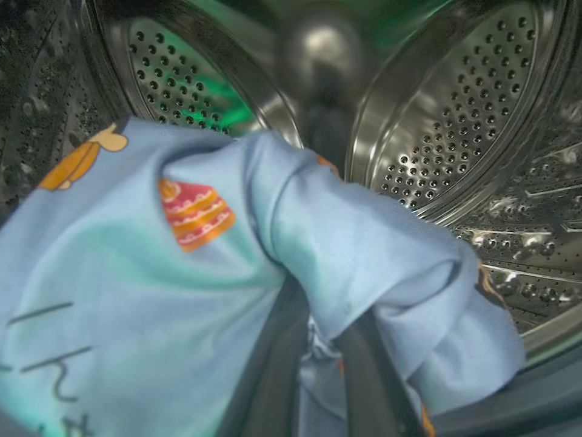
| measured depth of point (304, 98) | 34.3 centimeters |
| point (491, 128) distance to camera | 32.3 centimeters |
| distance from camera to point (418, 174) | 37.3 centimeters |
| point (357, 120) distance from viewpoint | 34.4 centimeters |
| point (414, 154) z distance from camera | 36.3 centimeters |
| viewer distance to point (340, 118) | 34.5 centimeters |
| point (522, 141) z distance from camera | 30.4 centimeters |
